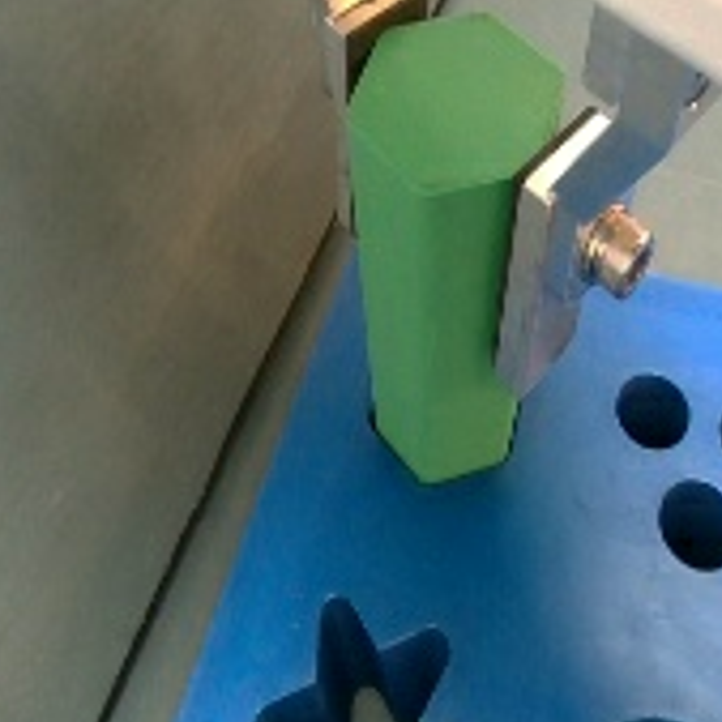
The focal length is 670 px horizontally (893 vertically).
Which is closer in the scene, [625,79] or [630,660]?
[625,79]

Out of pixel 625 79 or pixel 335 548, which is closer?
pixel 625 79

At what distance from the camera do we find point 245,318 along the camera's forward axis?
0.258m

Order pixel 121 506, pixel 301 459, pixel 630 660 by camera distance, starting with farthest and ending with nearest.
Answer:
pixel 121 506
pixel 301 459
pixel 630 660

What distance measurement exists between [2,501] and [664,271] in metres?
0.239

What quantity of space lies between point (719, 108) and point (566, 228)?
0.793 ft

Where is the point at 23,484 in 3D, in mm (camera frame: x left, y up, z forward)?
(99, -28, 201)

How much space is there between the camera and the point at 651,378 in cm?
17.8

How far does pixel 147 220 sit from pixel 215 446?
64mm

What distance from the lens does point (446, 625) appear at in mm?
154

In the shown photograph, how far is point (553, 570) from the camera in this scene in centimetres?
15.5

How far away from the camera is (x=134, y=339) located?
23.0 centimetres

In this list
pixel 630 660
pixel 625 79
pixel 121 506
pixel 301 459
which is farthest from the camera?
pixel 121 506

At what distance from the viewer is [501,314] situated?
0.133 meters

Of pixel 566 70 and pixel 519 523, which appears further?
pixel 566 70

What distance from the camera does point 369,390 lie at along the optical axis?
19.0 centimetres

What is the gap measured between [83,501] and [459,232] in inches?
5.79

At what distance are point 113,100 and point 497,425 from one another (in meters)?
0.164

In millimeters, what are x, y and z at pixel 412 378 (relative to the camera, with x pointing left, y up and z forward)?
(-11, -3, 146)

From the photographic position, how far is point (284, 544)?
0.172 m

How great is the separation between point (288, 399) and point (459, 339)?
0.425ft

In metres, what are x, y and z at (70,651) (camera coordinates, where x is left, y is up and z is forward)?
(0.086, -0.065, 0.200)

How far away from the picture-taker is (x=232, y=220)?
262 millimetres
